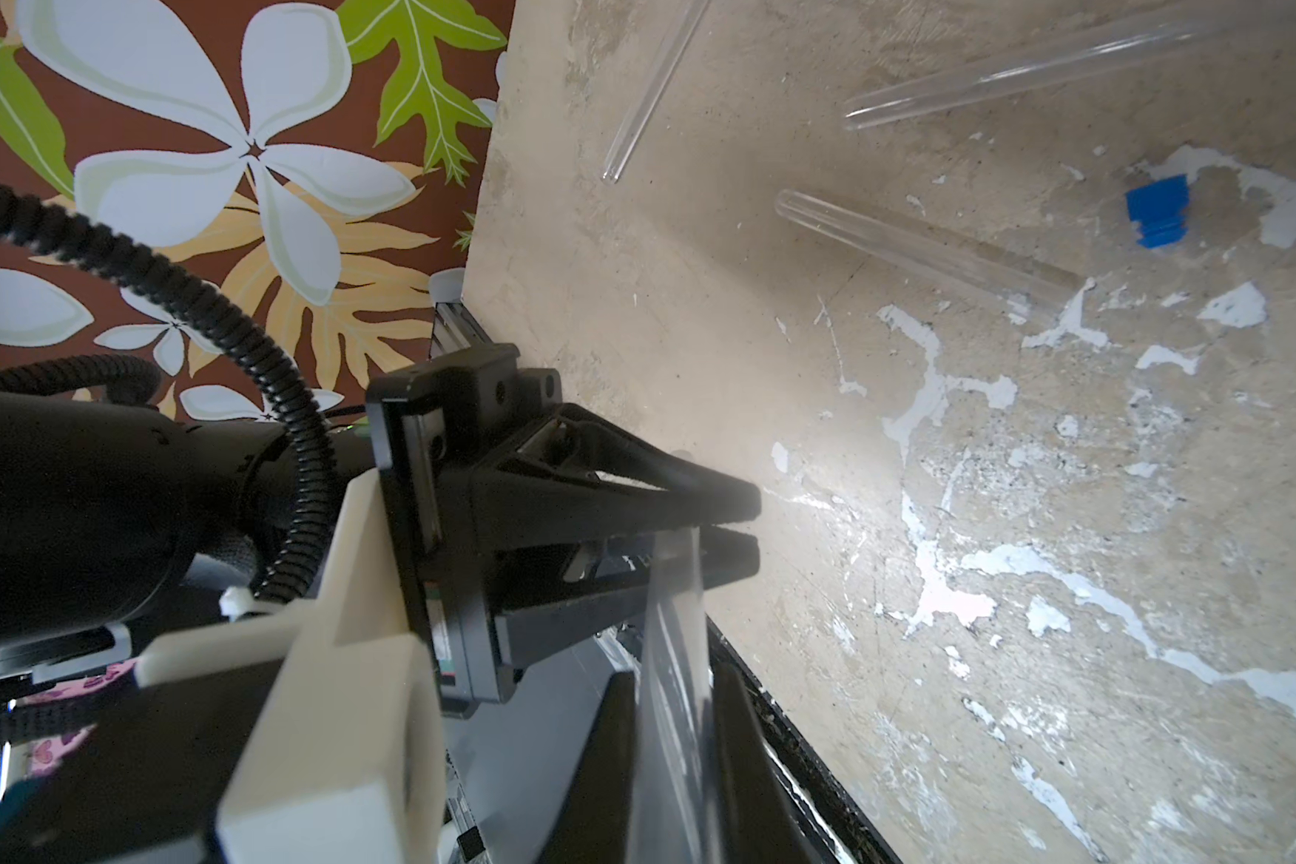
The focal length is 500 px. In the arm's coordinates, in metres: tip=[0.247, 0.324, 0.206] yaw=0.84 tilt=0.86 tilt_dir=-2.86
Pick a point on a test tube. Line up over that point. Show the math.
Test tube: at (1005, 288)
Going straight down, the gripper lands at: (668, 702)
Gap right in the picture ≈ 0.017 m
Gap up in the picture ≈ 0.098 m
Picture right, in the arm's axes = (cos(yaw), sin(yaw)) = (cos(0.84), sin(0.84)) = (0.667, 0.745)
Picture up, in the arm's axes = (-sin(yaw), cos(yaw)) = (-0.745, 0.667)
Move = gap right × picture right + gap up × picture up = 0.017 × (0.667, 0.745) + 0.098 × (-0.745, 0.667) = (-0.062, 0.078) m
New position = tip + move = (0.247, 0.324) + (-0.062, 0.078) = (0.185, 0.402) m
Distance to move = √((-0.062)² + 0.078²) = 0.100 m
Lined up already (within 0.02 m)? 0.100 ≥ 0.02, so no
